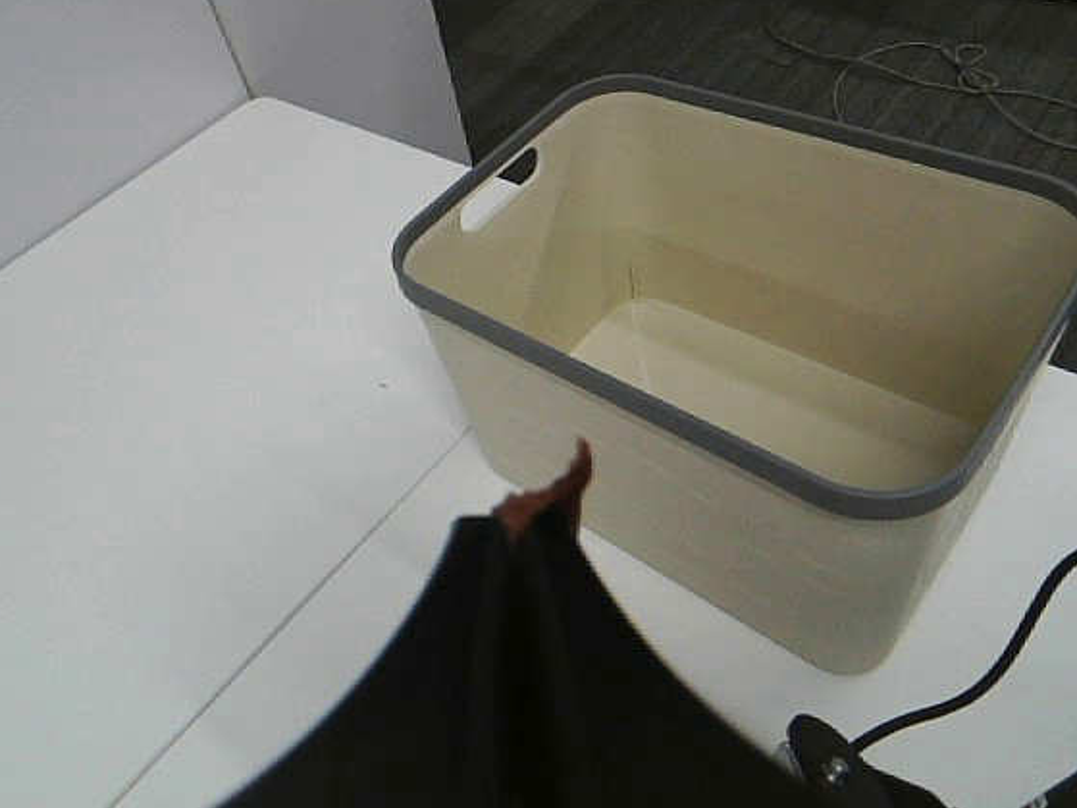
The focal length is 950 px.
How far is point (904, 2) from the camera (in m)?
2.428
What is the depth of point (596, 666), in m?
0.082
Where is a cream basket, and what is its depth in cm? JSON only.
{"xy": [663, 419], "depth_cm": 47.4}
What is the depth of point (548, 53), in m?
2.612
